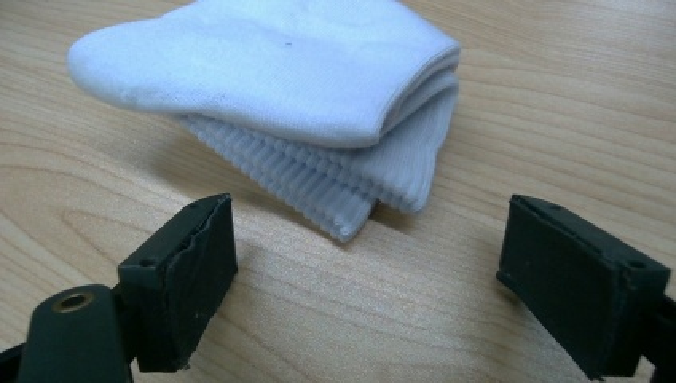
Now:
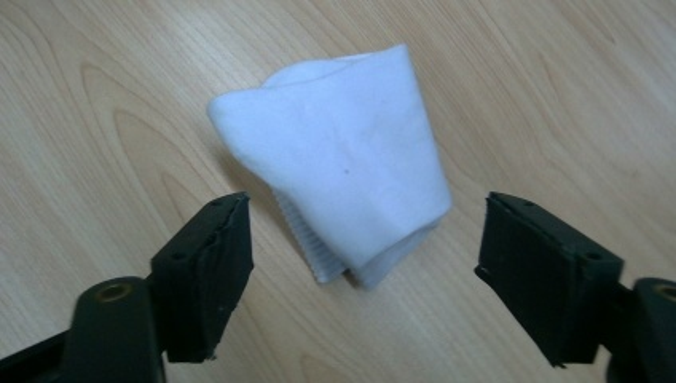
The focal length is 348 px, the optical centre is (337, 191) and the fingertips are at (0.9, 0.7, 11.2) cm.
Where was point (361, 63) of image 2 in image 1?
out of view
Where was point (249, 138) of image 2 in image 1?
[132, 64]
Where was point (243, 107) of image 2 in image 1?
[112, 41]
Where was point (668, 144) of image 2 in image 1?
out of view
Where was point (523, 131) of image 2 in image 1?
out of view
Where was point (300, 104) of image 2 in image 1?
[195, 17]
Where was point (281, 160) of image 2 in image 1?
[189, 69]
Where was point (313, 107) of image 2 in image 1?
[216, 10]
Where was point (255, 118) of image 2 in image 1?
[136, 44]
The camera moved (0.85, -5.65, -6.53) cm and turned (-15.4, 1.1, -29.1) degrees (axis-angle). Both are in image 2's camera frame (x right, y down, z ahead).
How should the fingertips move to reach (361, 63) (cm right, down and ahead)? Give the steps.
Same point in image 1: out of view, so can't triangulate
Depth by eye ≈ 16.3 cm
Right of the camera = (x − centre x) × depth ÷ focal length = (361 − 337) × 16.3 ÷ 348 = 1.1 cm
Down from the camera = (y − centre y) × depth ÷ focal length = (63 − 191) × 16.3 ÷ 348 = -6.0 cm
Offset = (right, down, depth) − fingertips = (1.1, -6.0, 16.3) − (0.9, 0.7, 11.2) = (0.2, -6.7, 5.1) cm
Between the fingers? no
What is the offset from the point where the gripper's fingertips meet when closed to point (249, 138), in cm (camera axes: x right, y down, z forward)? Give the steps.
Same point in image 1: (132, 64)
Lens distortion: small
With the camera's turn undone = (132, 64) rotated by (15.4, -1.1, 29.1) degrees = (214, -167)
Shift in y = -167 − 138 = -305 px
Pixels from centre = -167 − 191 = -358 px
Depth = (focal length × move down − pixels from centre × move ahead) ÷ shift = (348 × (-5.65) − (-358) × (-6.53)) ÷ (-305) = (-1966.2 − 2337.74) ÷ (-305) = -4303.94 ÷ (-305) = 14.1 cm
Right of the camera = (x − centre x) × depth ÷ focal length = (249 − 337) × 14.1 ÷ 348 = -3.6 cm
Down from the camera = (y − centre y) × depth ÷ focal length = (138 − 191) × 14.1 ÷ 348 = -2.1 cm
Offset = (right, down, depth) − fingertips = (-3.6, -2.1, 14.1) − (0.9, 0.7, 11.2) = (-4.5, -2.8, 2.9) cm
Between the fingers? no
